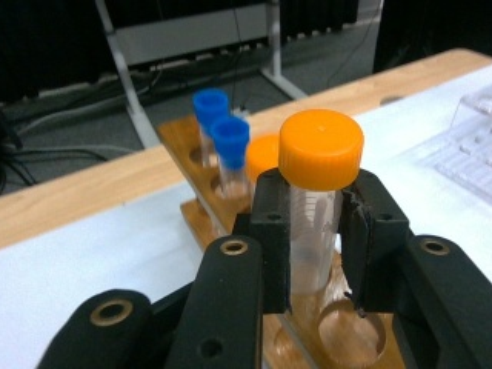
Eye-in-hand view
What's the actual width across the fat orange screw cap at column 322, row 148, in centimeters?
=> That'd be about 1.8 cm.
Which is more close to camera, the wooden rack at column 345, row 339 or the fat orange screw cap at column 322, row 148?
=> Looks like the fat orange screw cap.
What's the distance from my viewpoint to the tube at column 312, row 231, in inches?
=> The depth is 3.4 in.
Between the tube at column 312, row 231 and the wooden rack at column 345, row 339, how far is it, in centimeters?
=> They're about 5.0 cm apart.
